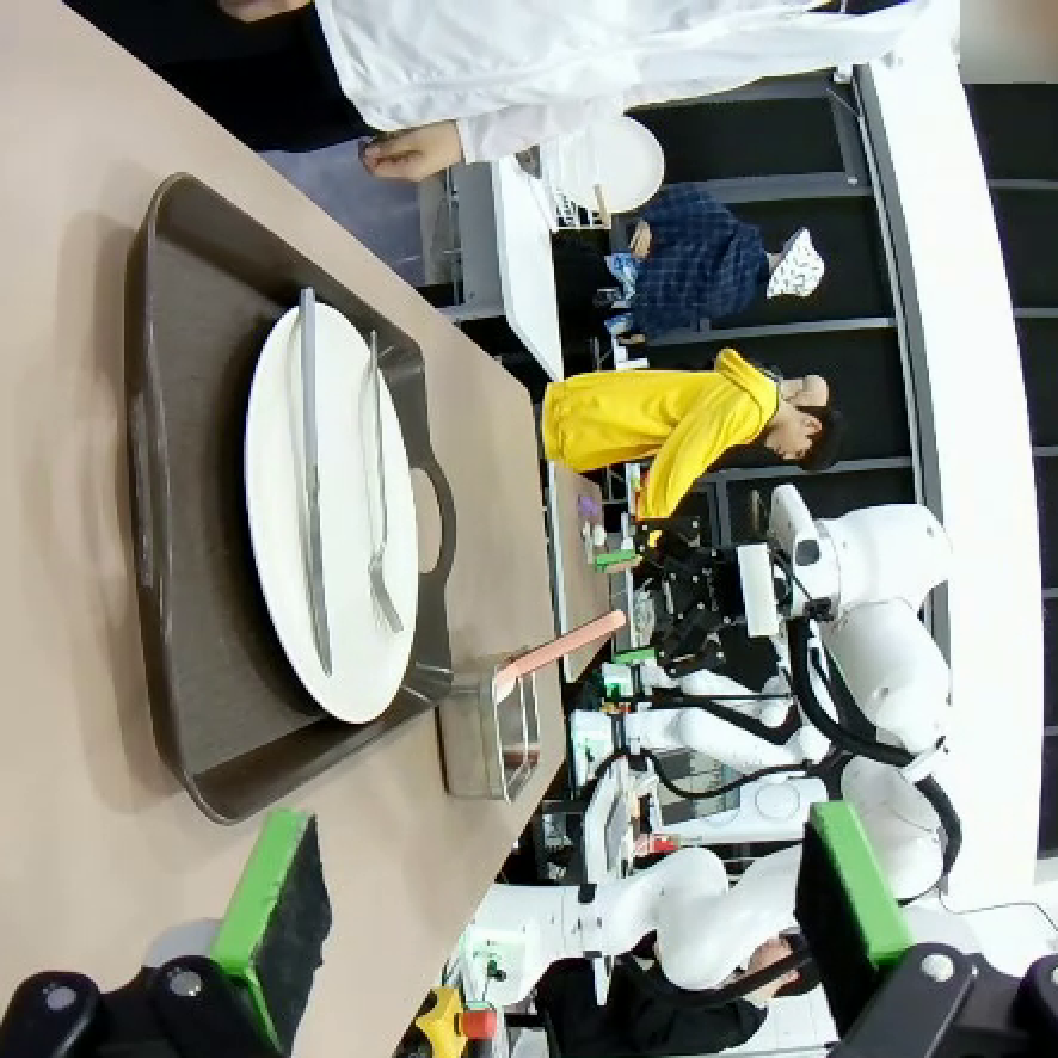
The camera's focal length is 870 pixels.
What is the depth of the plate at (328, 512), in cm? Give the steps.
Real size ≈ 25.6 cm
Edges: (305, 290), (353, 722)
Size in the image = √((353 - 305)² + (722 - 290)²) = 435 px
Distance from the camera = focal length · real size / size in the image = 870 · 25.6 / 435 = 51.2 cm
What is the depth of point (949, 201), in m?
4.177
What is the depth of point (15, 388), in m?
0.264
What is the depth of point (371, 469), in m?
0.578
